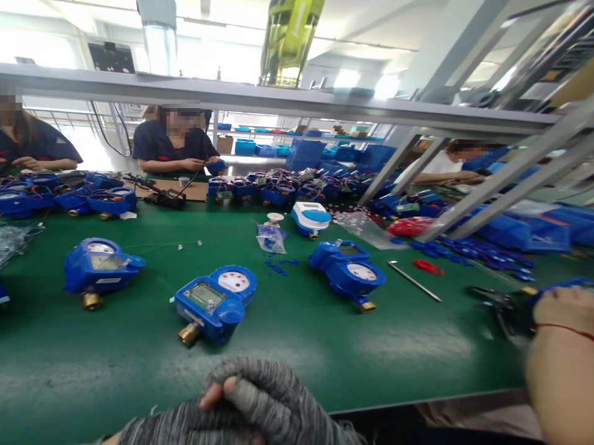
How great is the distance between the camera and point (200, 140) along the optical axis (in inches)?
42.61

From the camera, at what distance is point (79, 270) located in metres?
0.235

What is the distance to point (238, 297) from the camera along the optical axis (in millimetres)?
290

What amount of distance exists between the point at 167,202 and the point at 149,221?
15.1cm

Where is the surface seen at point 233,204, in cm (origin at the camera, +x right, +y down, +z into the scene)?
(-25.6, -10.1, 77.0)

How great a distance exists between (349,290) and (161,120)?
122.1cm

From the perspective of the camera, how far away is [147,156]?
0.904 m

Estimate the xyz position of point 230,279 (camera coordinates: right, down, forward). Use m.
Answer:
(-0.120, 0.143, 0.346)

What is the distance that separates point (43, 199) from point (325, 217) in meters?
0.925

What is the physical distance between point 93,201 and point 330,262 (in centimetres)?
73.8

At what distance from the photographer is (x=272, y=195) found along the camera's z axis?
83.6cm

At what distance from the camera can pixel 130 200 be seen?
519 millimetres

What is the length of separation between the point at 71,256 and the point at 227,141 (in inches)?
195.87

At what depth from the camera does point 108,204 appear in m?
0.459

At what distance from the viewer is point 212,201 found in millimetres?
751

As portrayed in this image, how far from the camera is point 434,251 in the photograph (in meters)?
0.868

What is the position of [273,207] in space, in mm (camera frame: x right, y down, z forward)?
(-100, -86, 843)
